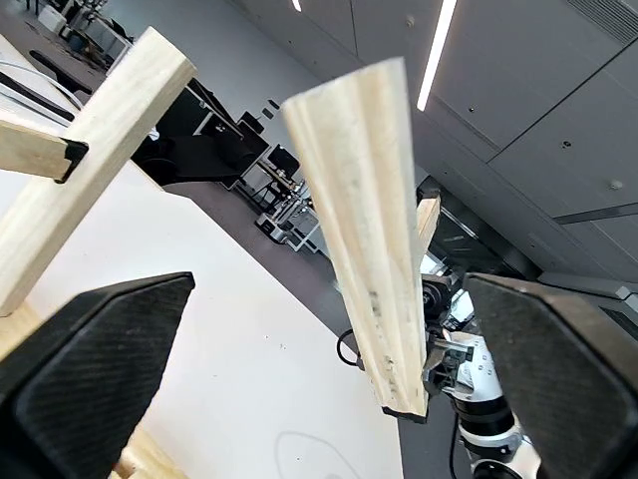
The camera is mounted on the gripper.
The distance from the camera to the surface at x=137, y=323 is 2.6 inches.
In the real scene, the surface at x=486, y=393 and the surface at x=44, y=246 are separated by 15.9 inches, point to point.
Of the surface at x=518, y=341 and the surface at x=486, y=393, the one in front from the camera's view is the surface at x=518, y=341.
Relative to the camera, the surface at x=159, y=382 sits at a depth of 2.9 inches.
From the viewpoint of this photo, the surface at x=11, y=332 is 7.8 inches away.
